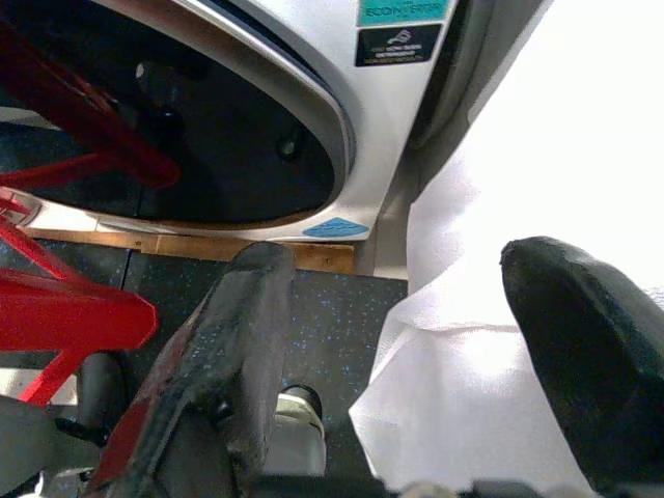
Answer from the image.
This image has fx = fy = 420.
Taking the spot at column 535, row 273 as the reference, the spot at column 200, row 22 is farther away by 11 centimetres.
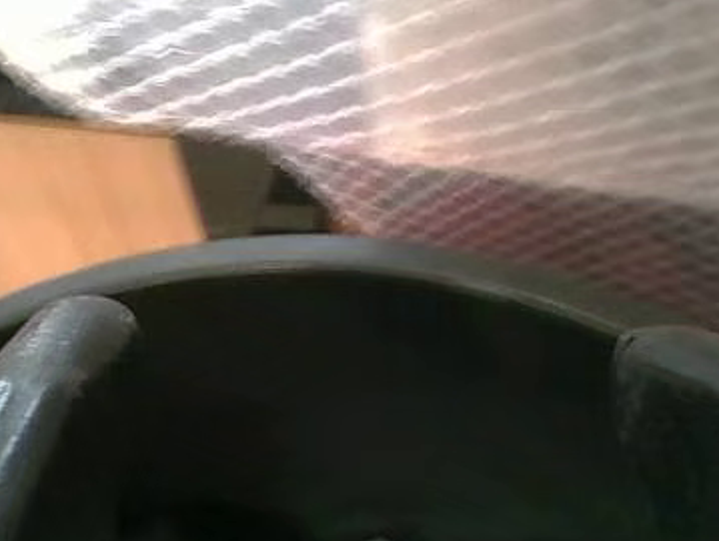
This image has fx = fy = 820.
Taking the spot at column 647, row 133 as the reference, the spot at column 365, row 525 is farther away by 11 centimetres.
